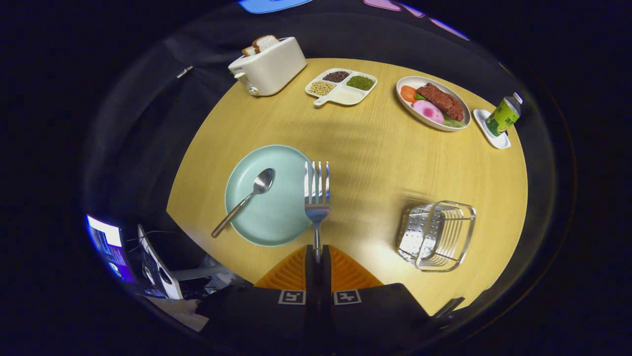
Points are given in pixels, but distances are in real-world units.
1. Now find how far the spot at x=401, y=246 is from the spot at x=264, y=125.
About 0.404 m.
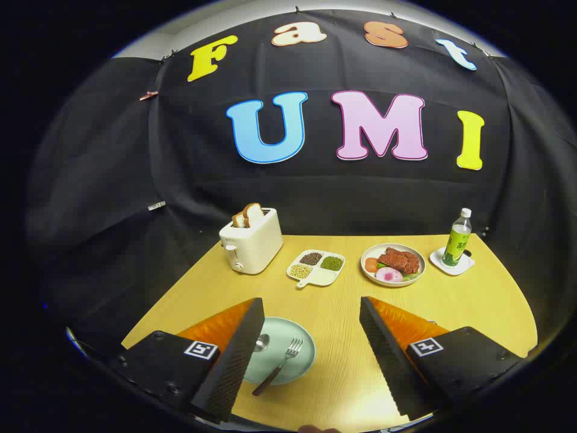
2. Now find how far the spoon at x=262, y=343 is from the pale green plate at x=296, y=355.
About 0.079 m.
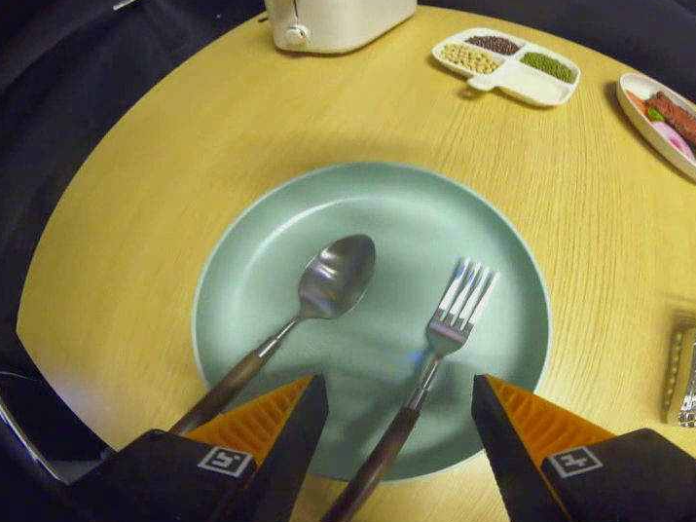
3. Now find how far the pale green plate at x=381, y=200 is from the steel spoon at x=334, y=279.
About 0.065 m.
